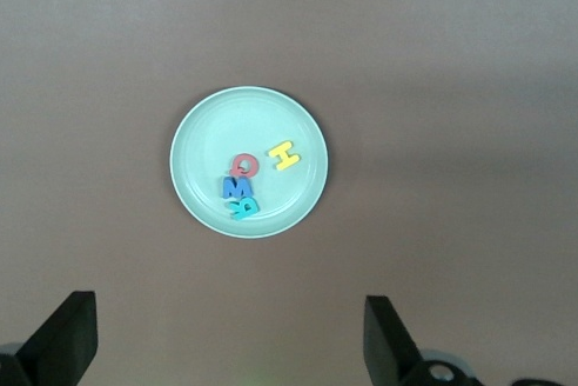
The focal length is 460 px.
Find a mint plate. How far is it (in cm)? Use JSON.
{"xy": [199, 135], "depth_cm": 58.8}
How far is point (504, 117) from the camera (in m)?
0.589
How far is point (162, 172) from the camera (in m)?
0.606
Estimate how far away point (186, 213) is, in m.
0.620
